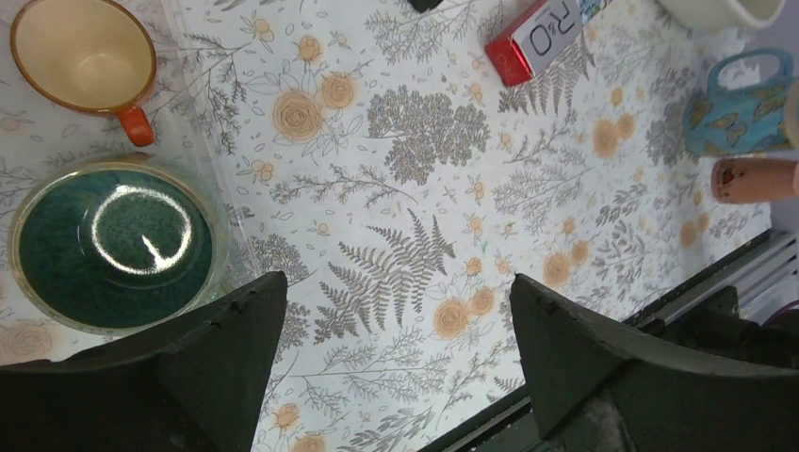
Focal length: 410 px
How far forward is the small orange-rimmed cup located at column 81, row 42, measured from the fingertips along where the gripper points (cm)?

13.9 cm

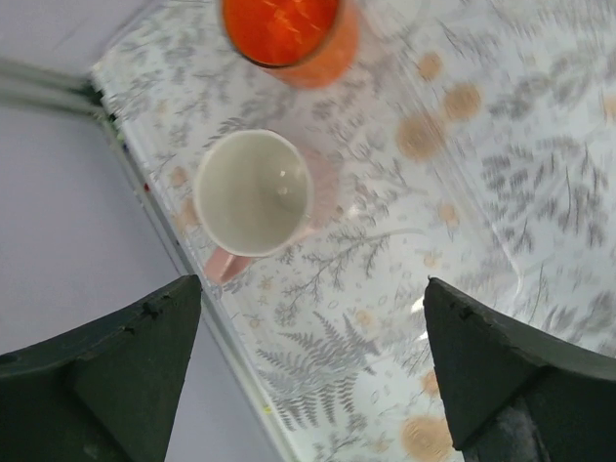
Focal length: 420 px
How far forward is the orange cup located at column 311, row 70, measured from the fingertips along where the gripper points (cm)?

20.2 cm

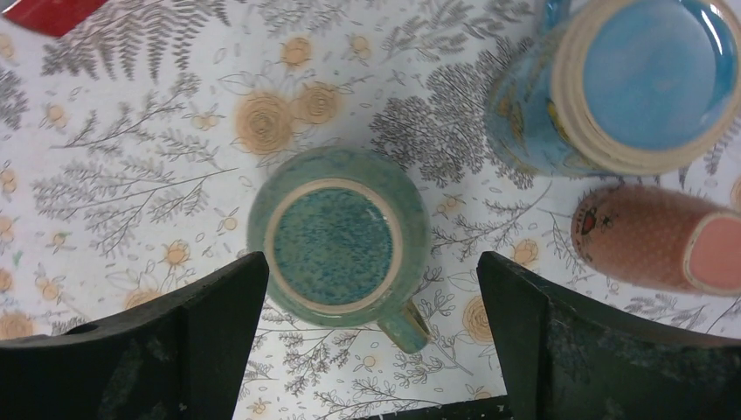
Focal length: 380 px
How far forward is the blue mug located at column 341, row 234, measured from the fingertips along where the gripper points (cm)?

3.4 cm

